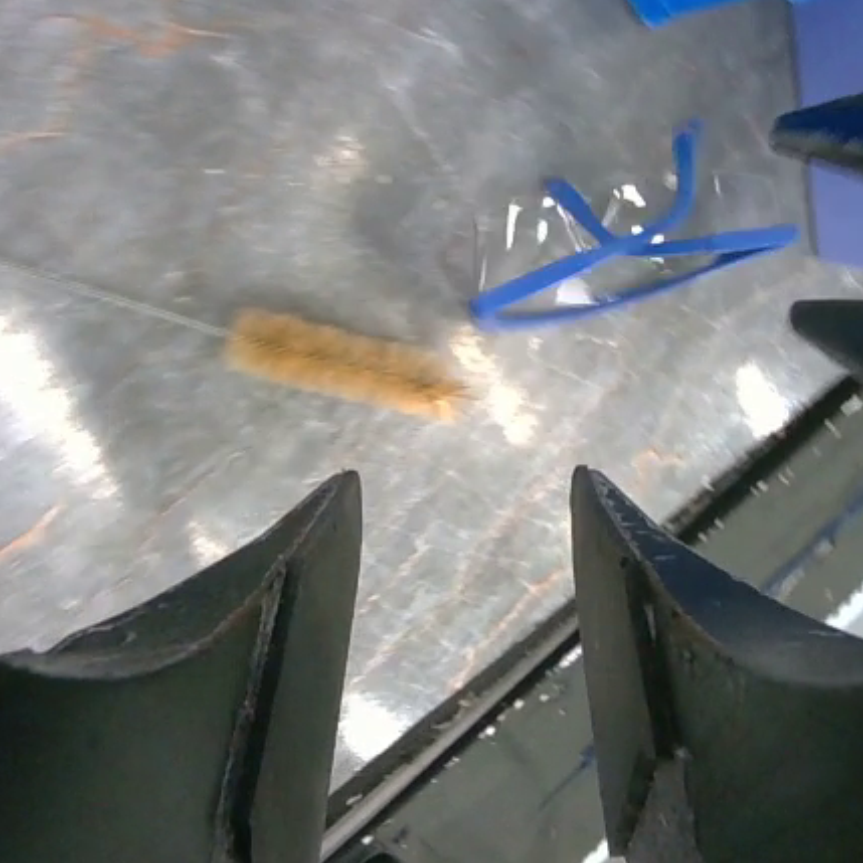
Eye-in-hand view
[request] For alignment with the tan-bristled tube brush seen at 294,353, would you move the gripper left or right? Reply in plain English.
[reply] In the photo, the tan-bristled tube brush seen at 294,353 is found to the left of the gripper.
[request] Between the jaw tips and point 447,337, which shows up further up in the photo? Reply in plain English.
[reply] Point 447,337 is further up in the photo.
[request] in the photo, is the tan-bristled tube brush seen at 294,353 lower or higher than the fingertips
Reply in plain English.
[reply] The tan-bristled tube brush seen at 294,353 is higher in the photo.
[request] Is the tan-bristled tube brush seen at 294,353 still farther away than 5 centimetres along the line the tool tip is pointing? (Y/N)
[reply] Y
